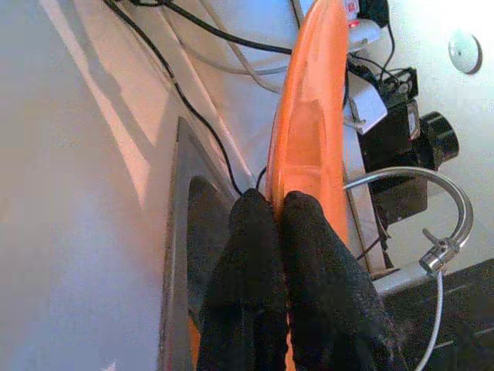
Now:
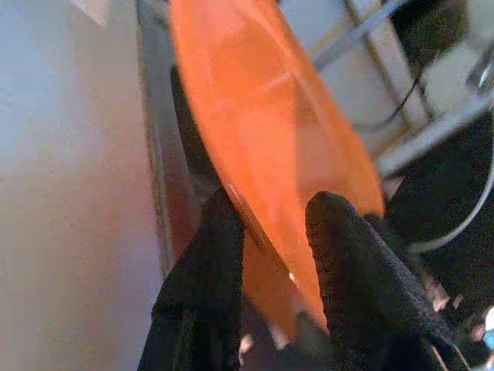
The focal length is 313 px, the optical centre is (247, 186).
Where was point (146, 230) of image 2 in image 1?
[151, 355]
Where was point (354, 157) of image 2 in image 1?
hidden
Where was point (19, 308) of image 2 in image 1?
out of view
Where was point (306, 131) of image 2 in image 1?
hidden
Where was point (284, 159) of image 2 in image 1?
hidden
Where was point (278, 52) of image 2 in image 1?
hidden
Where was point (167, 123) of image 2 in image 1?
[181, 241]
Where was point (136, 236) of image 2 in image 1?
[144, 361]
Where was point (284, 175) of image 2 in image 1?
hidden
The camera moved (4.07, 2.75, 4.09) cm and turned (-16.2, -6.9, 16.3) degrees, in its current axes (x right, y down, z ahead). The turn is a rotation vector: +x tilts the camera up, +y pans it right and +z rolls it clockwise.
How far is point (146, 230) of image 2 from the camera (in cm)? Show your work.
Match in image 1: (151, 355)
Lens distortion: small
Without the rotation = (151, 355) rotated by (16.2, 6.9, -16.3) degrees = (231, 264)
Disparity in x = 231 − 146 = 85 px
Pixels from centre = 231 − 247 = -16 px
Depth = (focal length × move right − pixels from centre × move ahead) ÷ disparity = (313 × 4.07 − (-16) × 4.09) ÷ 85 = (1273.91 − (-65.44)) ÷ 85 = 1339.35 ÷ 85 = 15.8 cm
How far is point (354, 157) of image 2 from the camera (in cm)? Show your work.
Match in image 1: hidden, so can't triangulate
Depth by eye ≈ 26.0 cm
